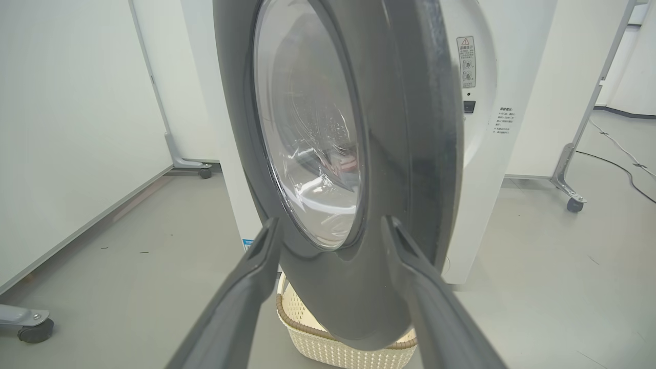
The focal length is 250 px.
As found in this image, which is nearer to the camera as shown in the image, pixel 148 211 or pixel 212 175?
pixel 148 211

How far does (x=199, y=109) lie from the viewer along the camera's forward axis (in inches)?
43.82

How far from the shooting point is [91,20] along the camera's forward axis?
2.512 ft

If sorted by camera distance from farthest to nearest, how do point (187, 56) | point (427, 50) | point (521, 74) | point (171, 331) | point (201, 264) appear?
point (187, 56), point (201, 264), point (171, 331), point (521, 74), point (427, 50)

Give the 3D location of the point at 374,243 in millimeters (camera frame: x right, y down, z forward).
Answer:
(27, 36, 147)

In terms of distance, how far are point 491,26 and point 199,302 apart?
2.692 ft

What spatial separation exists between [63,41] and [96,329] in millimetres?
819

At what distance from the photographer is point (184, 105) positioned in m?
1.111

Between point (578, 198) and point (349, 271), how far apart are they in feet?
3.900

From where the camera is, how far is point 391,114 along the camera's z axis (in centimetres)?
10.2

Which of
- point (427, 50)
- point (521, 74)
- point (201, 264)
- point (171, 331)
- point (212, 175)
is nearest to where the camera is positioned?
point (427, 50)

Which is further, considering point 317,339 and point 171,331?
point 171,331

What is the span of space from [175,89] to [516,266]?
1418 millimetres

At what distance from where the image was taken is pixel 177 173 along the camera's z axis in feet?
4.351

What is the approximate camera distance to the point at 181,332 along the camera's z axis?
55.4 cm

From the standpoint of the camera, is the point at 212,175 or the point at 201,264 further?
the point at 212,175

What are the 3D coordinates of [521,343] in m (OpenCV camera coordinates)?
(0.408, 0.339, 0.511)

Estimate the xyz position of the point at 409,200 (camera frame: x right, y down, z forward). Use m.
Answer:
(0.036, 0.008, 0.110)

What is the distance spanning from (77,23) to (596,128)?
3.062m

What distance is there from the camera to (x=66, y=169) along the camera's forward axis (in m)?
0.747

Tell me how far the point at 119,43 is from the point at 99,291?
85.8 centimetres

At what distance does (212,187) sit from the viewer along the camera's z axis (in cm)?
117.1

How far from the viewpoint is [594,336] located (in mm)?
514
